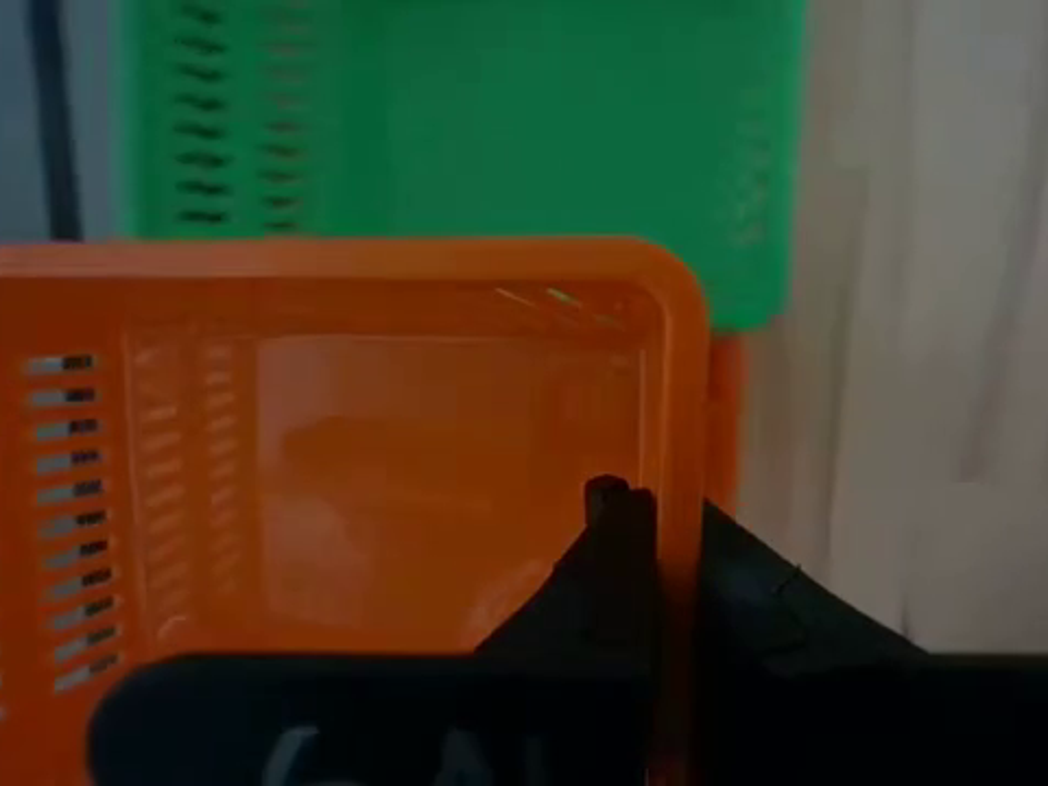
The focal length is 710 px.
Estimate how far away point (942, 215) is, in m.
0.164
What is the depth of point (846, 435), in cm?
17.5
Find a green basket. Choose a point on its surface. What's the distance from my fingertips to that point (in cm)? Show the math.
Where the fingertips would meet: pixel (666, 524), depth: about 11.0 cm
Green basket: pixel (413, 118), depth: about 19.6 cm
Ahead = object depth - fingertip depth = 19.6 - 11.0 = 8.6 cm
Right of the fingertips: about -6.2 cm
Down from the fingertips: about -9.8 cm
Distance = sqrt(ahead^2 + right^2 + down^2) = sqrt(8.6^2 + (-6.2)^2 + (-9.8)^2) = 14.4 cm
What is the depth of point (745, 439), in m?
0.179
